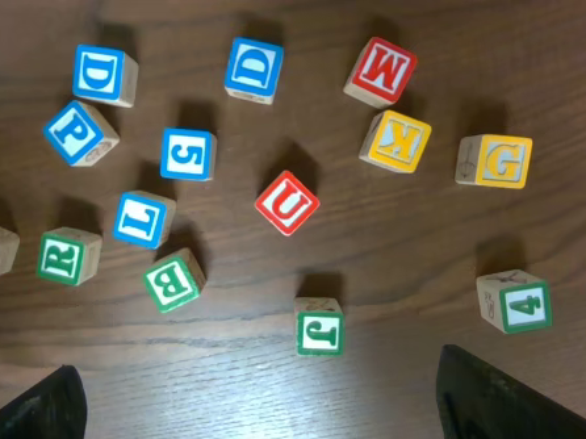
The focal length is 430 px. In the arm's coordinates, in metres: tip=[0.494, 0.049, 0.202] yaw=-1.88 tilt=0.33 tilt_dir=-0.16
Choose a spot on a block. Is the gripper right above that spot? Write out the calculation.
Block: pixel (515, 304)
Going straight down, the gripper lands at: (263, 254)
Gap right in the image ≈ 0.160 m
Gap up in the image ≈ -0.025 m
Image right, in the arm's axes = (cos(yaw), sin(yaw)) = (cos(-1.88), sin(-1.88)) = (-0.304, -0.953)
Image up, in the arm's axes = (-sin(yaw), cos(yaw)) = (0.953, -0.304)
Move = gap right · image right + gap up · image up = 0.160 · (-0.304, -0.953) + (-0.025) · (0.953, -0.304) = (-0.072, -0.145) m
Goal = tip + move = (0.494, 0.049) + (-0.072, -0.145) = (0.422, -0.096) m
Distance to move = √((-0.072)² + (-0.145)²) = 0.162 m
Lined up (within 0.02 m)? 0.162 ≥ 0.02, so no
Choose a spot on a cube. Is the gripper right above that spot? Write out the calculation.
Cube: pixel (255, 63)
Going straight down, the gripper lands at: (263, 254)
Gap right in the image ≈ -0.005 m
Gap up in the image ≈ 0.120 m
Image right, in the arm's axes = (cos(yaw), sin(yaw)) = (cos(-1.88), sin(-1.88)) = (-0.304, -0.953)
Image up, in the arm's axes = (-sin(yaw), cos(yaw)) = (0.953, -0.304)
Move = gap right · image right + gap up · image up = -0.005 · (-0.304, -0.953) + 0.120 · (0.953, -0.304) = (0.116, -0.032) m
Goal = tip + move = (0.494, 0.049) + (0.116, -0.032) = (0.610, 0.017) m
Distance to move = √(0.116² + (-0.032)²) = 0.120 m
Lined up (within 0.02 m)? 0.120 ≥ 0.02, so no
